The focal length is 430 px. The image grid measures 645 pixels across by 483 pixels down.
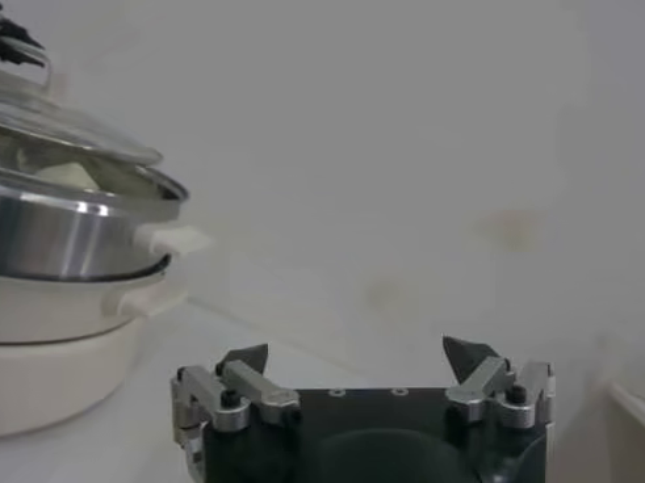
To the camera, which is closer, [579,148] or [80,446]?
[80,446]

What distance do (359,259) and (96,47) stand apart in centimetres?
56.9

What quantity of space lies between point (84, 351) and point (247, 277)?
14.78 inches

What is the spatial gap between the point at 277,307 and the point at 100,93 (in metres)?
0.474

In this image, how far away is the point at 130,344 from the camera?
440 millimetres

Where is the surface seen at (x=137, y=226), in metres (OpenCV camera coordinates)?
(-0.155, -0.013, 0.369)

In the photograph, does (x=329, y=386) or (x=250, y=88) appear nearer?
(x=329, y=386)

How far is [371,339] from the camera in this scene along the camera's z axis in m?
0.724

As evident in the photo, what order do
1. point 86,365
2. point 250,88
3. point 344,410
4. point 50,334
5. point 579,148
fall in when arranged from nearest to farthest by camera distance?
point 344,410
point 50,334
point 86,365
point 579,148
point 250,88

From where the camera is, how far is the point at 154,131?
748 millimetres

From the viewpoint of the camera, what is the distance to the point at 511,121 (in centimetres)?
65.3

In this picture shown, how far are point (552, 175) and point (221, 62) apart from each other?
22.07 inches

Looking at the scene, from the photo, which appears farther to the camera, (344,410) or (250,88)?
(250,88)

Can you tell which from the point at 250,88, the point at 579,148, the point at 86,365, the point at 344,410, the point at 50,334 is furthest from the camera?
the point at 250,88

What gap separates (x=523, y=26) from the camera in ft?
2.088

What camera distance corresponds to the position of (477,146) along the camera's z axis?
2.180ft

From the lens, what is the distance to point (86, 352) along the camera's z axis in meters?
0.377

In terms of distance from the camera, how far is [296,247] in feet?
2.378

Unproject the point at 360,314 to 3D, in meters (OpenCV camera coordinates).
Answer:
(0.064, 0.122, 0.721)

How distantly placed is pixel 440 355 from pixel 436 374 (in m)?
0.035

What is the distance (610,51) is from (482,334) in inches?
18.37

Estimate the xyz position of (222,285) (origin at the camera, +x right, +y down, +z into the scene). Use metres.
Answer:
(-0.170, 0.076, 0.748)

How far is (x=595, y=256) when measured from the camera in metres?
0.656
